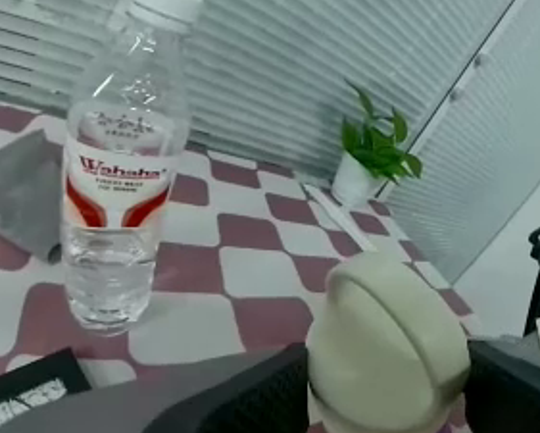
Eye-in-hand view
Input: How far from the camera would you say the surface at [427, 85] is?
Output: About 572 millimeters from the camera.
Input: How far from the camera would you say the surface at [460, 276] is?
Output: About 1444 millimeters from the camera.
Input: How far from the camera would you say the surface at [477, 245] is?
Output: About 1252 millimeters from the camera.
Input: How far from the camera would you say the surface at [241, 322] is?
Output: About 280 millimeters from the camera.
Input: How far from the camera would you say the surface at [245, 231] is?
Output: About 393 millimeters from the camera.
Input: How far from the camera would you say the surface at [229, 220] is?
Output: About 400 millimeters from the camera.
